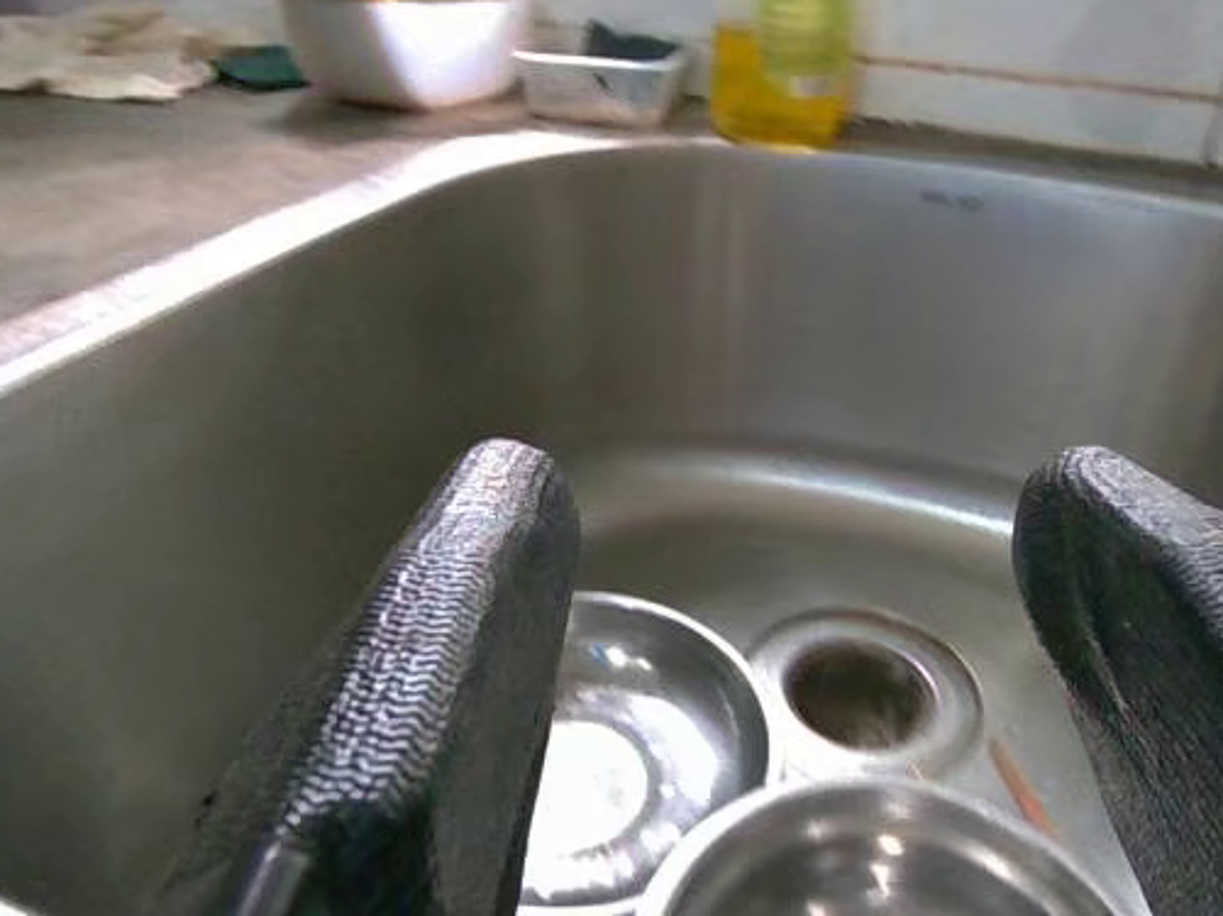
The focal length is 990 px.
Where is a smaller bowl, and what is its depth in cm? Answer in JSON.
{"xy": [897, 895], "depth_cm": 32.6}
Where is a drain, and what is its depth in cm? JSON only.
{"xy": [855, 690], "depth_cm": 43.9}
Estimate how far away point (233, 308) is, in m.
0.30
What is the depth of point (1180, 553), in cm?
7.4
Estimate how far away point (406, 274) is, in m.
0.38
